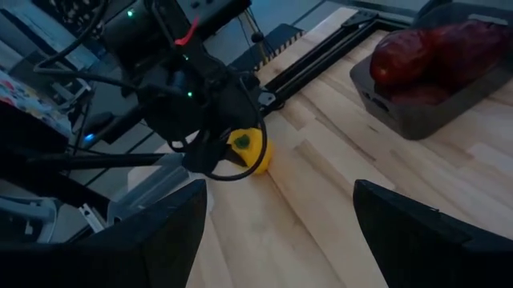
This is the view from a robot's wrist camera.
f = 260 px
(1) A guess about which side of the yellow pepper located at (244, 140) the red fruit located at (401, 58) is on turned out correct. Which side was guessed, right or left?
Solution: right
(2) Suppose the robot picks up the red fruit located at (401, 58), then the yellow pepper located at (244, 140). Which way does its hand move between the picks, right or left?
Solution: left
